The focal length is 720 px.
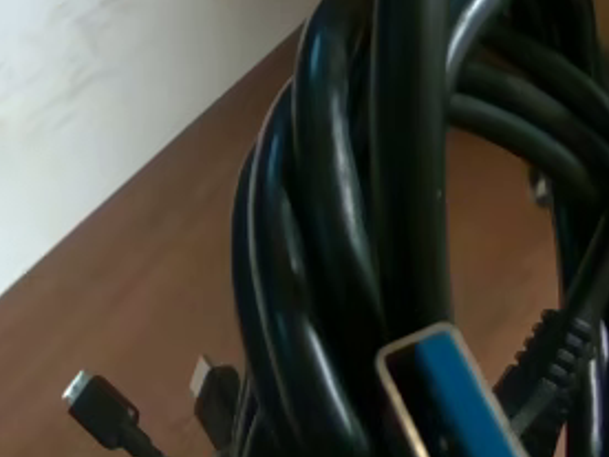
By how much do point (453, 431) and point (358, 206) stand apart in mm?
26

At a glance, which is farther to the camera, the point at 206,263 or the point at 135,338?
the point at 206,263

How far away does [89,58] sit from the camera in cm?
68.4

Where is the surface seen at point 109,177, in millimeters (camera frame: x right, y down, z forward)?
(-211, -54, 756)

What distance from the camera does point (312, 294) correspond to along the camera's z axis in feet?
0.25

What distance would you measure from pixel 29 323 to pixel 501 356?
0.41 meters

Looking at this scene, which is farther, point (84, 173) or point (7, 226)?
point (84, 173)

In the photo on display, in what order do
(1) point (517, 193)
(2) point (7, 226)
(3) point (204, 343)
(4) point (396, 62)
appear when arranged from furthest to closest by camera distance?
(1) point (517, 193) > (2) point (7, 226) > (3) point (204, 343) > (4) point (396, 62)

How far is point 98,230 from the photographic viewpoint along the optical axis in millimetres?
726

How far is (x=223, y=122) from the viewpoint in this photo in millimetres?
847

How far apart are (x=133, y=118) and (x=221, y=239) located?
175 millimetres

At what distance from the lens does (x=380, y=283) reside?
79 mm

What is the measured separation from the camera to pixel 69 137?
690 mm

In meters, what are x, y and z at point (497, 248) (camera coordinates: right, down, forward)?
(0.171, 0.018, 0.660)

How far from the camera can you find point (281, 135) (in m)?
0.08

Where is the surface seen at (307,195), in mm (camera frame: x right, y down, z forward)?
(0, -4, 79)

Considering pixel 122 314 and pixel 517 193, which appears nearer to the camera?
pixel 122 314

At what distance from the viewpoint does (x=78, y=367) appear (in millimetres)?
602

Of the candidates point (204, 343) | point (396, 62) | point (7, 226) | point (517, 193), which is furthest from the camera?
point (517, 193)

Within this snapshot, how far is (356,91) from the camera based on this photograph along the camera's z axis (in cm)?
8.3

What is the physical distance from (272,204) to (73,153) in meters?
0.67

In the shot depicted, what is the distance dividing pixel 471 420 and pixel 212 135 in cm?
77.8

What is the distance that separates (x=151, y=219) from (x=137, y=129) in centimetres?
10.9
